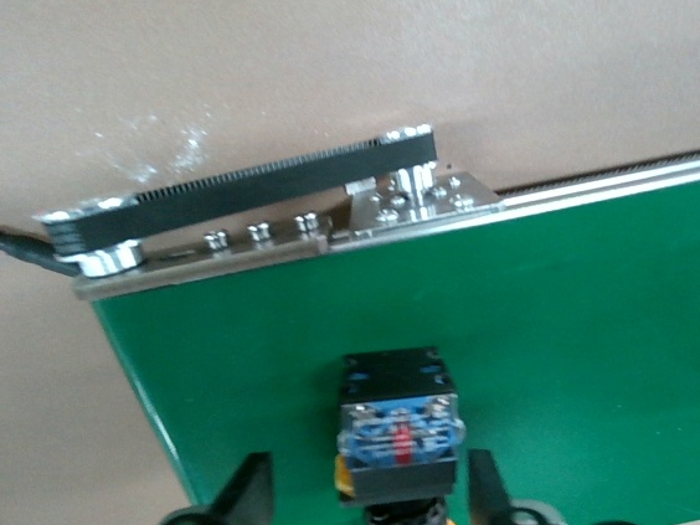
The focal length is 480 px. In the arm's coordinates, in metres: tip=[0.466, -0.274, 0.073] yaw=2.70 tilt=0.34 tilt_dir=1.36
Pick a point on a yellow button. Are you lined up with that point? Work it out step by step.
Yellow button: pixel (397, 453)
Going straight down, the gripper lands at: (370, 472)
Offset right in the image ~ 0.008 m
Offset up in the image ~ 0.026 m
Image right, in the arm's axes = (cos(yaw), sin(yaw)) = (cos(2.70), sin(2.70)) = (-0.904, 0.427)
Image up, in the arm's axes = (-sin(yaw), cos(yaw)) = (-0.427, -0.904)
Move = offset right * image right + offset up * image up = 0.008 * (-0.904, 0.427) + 0.026 * (-0.427, -0.904) = (-0.018, -0.020) m
Target = tip + move = (0.466, -0.274) + (-0.018, -0.020) = (0.448, -0.294) m
Length of the move = sqrt((-0.018)**2 + (-0.020)**2) = 0.027 m
Lined up (within 0.02 m)? 0.027 >= 0.02, so no
